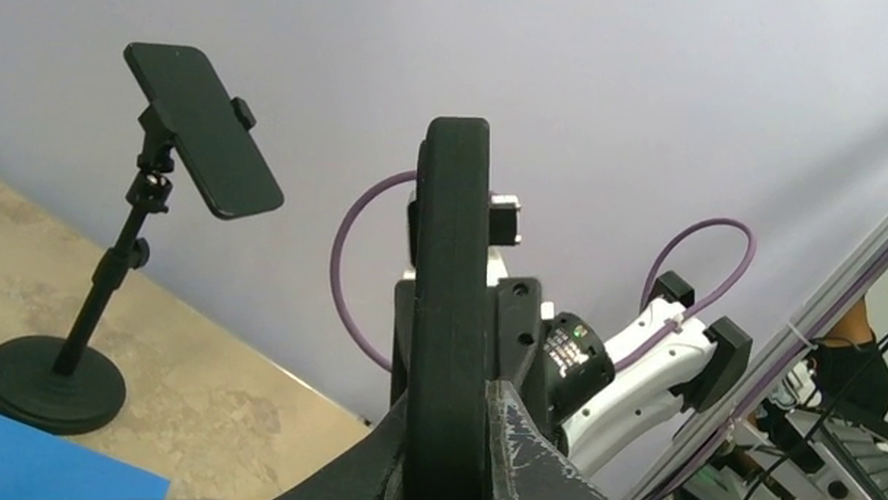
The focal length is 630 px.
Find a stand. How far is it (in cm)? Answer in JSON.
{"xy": [51, 384], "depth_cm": 53.3}
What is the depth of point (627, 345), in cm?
49.4
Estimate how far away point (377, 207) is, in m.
0.78
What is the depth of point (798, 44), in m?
0.69
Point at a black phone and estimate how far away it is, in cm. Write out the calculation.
Pixel: (175, 73)
Edges: (158, 44), (254, 214)
Span in pixels = sqrt((254 - 158)^2 + (214 - 44)^2) = 195 px
Real span ≈ 14.7 cm
Distance from the camera = focal length * real span / span in pixels = 630 * 14.7 / 195 = 47.5 cm
